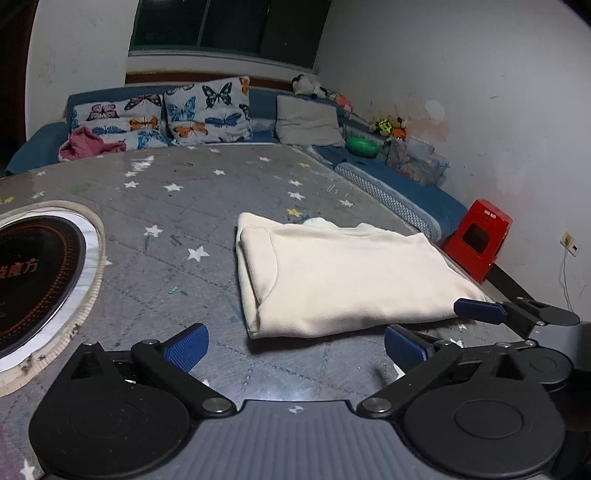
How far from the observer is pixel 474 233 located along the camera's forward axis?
4.849ft

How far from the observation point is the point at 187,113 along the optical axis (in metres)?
1.492

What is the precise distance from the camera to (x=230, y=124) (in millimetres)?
1687

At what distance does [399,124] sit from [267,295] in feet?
7.567

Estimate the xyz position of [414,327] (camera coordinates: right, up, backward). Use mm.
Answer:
(120, -69, -257)

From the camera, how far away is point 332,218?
398 millimetres

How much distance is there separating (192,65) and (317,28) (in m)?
1.605

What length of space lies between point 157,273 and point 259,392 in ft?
0.483

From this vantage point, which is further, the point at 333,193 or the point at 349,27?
the point at 349,27

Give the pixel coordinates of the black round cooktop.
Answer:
(33, 273)

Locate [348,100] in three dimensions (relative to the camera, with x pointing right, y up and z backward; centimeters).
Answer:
(51.8, 160.6, -239.9)

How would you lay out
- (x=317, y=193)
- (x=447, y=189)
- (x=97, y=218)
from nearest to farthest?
1. (x=97, y=218)
2. (x=317, y=193)
3. (x=447, y=189)

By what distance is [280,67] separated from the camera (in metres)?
2.288

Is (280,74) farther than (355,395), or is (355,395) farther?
(280,74)

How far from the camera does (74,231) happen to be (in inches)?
9.99

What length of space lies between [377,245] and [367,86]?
8.375 ft

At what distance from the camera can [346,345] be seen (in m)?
0.224

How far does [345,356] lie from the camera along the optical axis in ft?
0.703
